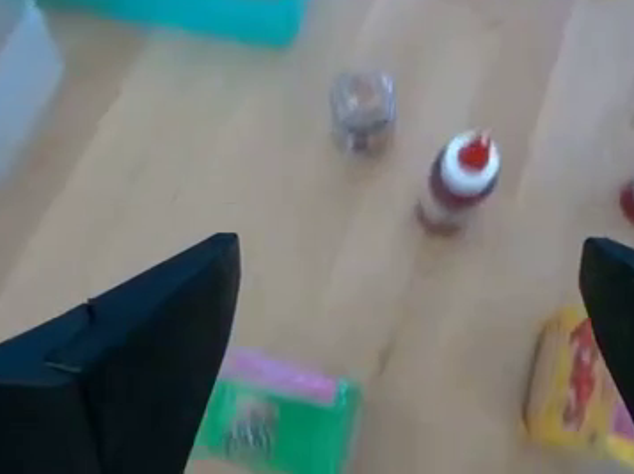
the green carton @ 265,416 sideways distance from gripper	4.5 centimeters left
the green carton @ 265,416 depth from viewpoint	21.9 centimeters
